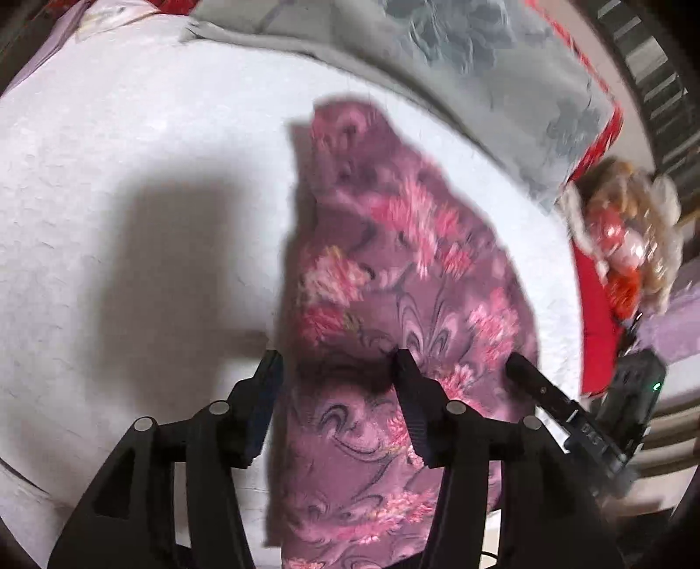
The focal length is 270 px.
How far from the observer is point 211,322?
5.24 inches

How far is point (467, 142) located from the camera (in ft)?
0.939

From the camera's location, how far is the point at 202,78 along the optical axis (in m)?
0.180

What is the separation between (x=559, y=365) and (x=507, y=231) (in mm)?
201

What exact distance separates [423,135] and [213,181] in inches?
9.40

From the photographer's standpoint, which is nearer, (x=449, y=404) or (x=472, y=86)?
(x=449, y=404)

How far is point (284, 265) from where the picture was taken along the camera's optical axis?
0.159m

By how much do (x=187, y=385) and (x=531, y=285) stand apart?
36.4 centimetres

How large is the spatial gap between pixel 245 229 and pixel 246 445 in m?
0.126

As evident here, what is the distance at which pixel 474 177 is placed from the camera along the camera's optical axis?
0.291m

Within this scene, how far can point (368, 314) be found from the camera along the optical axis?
0.128m

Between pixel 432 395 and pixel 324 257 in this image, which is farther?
pixel 324 257

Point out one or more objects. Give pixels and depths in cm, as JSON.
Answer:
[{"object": "white bed", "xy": [131, 131], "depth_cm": 13.8}]

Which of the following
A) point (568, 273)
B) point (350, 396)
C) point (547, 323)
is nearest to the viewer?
point (350, 396)

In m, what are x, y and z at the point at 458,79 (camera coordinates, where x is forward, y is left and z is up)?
(0.217, -0.135, 0.236)

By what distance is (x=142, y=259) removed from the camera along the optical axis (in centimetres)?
12.5

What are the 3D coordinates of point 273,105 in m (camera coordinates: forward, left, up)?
(0.198, 0.060, 0.163)

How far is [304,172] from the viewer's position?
7.32 inches
